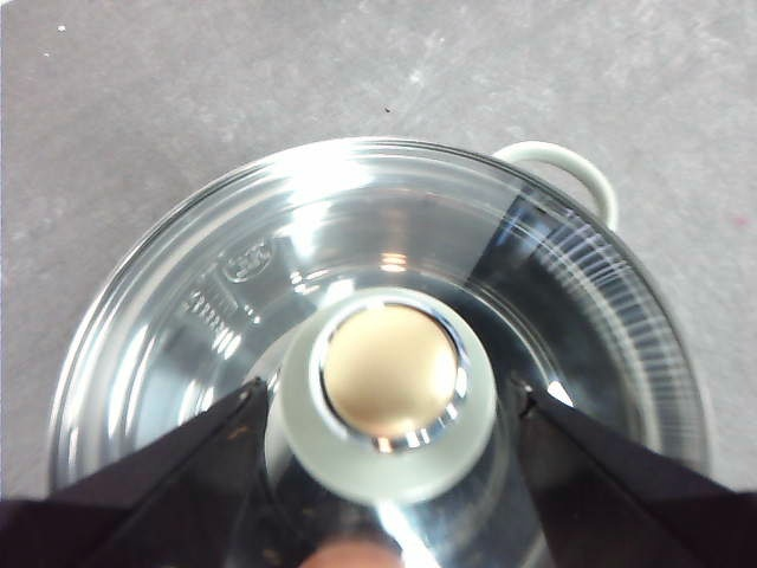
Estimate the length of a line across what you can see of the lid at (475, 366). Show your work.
Real size ≈ 23.8 cm
Endpoints: (106, 285), (702, 416)
Size in the image = √((702 - 106)² + (416 - 285)²) = 610 px
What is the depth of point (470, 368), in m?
0.169
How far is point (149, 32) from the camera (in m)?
0.454
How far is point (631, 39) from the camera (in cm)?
46.1
